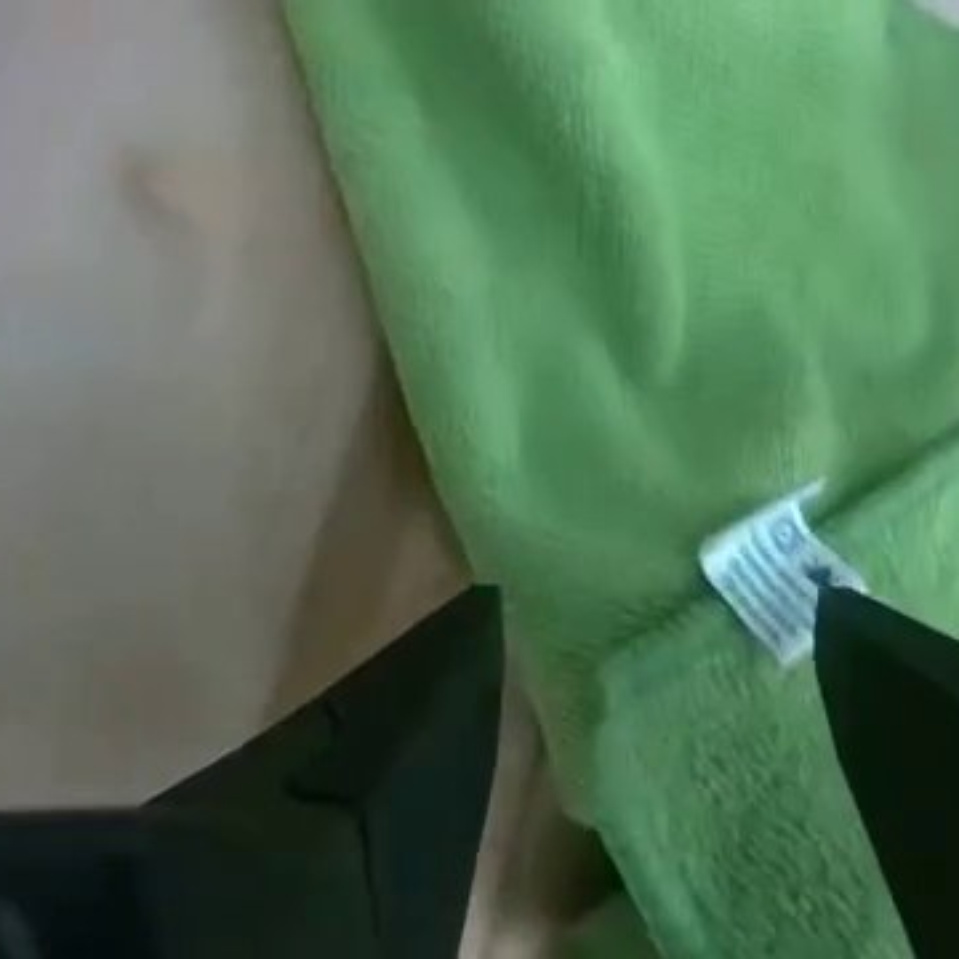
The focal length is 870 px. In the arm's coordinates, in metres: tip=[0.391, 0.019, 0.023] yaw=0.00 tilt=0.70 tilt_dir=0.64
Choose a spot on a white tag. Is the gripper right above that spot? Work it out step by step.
White tag: pixel (771, 571)
Spot straight below the gripper: (640, 617)
Error right in the picture ≈ 0.019 m
Error up in the picture ≈ 0.006 m
Picture right, in the arm's axes = (cos(yaw), sin(yaw)) = (cos(0.00), sin(0.00)) = (1.000, 0.000)
Picture up, in the arm's axes = (-sin(yaw), cos(yaw)) = (0.000, 1.000)
Move = error right × picture right + error up × picture up = 0.019 × (1.000, 0.000) + 0.006 × (0.000, 1.000) = (0.019, 0.006) m
Target = tip + move = (0.391, 0.019) + (0.019, 0.006) = (0.410, 0.025) m
Distance to move = √(0.019² + 0.006²) = 0.01992 m
Lined up (within 0.02 m)? 0.01992 < 0.02, so yes
